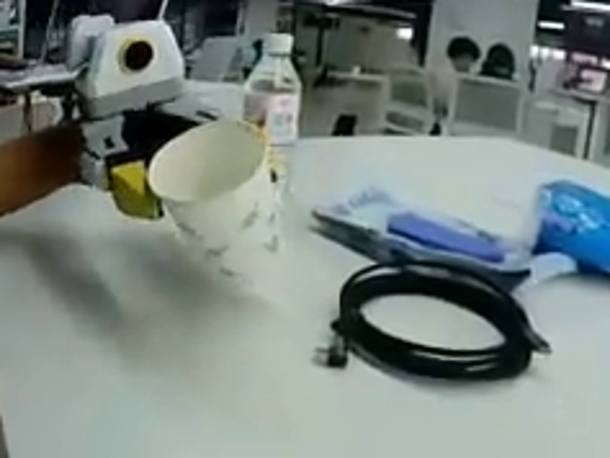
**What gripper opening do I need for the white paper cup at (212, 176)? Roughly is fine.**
A grasp on the white paper cup at (212, 176) requires a jaw opening of about 6 centimetres.

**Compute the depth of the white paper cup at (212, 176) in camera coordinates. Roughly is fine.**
From the viewpoint of this photo, the white paper cup at (212, 176) is 30 centimetres away.

